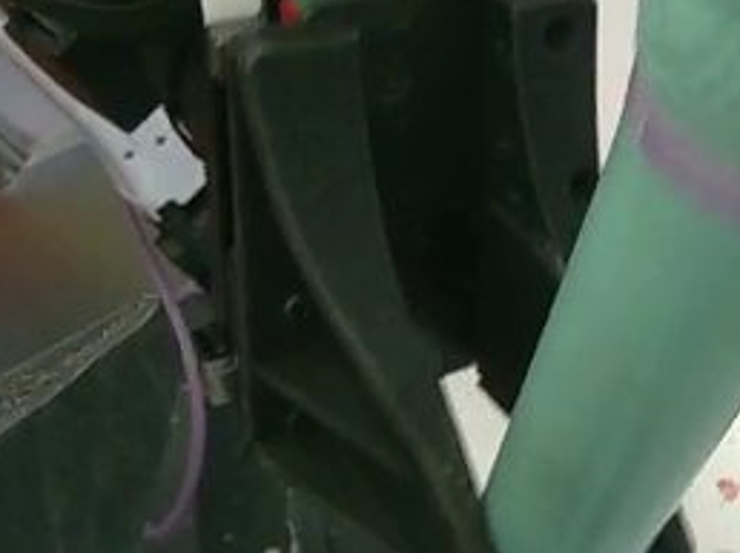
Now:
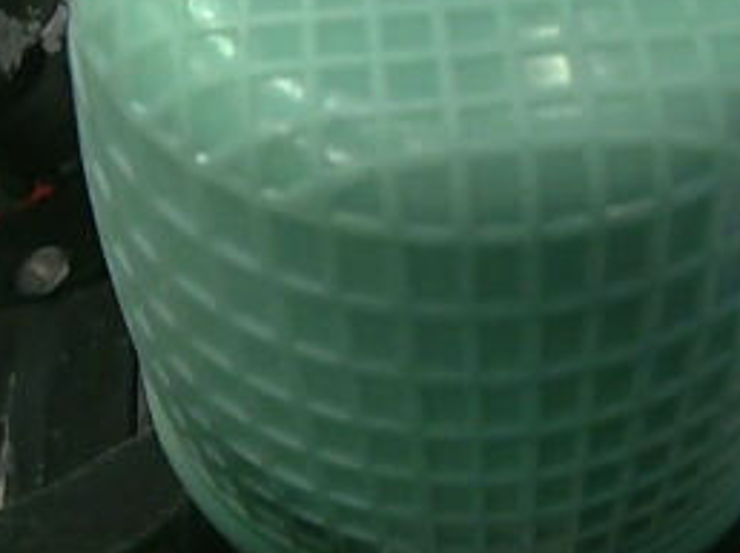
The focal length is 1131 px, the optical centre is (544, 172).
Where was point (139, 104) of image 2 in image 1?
moved
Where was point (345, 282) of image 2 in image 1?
moved
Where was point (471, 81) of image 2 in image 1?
moved
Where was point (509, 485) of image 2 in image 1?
moved
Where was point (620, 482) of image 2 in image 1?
on the gripper
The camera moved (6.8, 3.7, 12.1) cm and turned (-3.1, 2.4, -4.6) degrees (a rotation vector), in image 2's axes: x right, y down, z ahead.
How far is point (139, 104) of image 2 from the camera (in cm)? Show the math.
Same point in image 1: it moved, so can't triangulate
Depth ≈ 5.5 cm
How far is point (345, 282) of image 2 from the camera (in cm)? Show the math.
Same point in image 1: it moved, so can't triangulate
Depth ≈ 5.5 cm
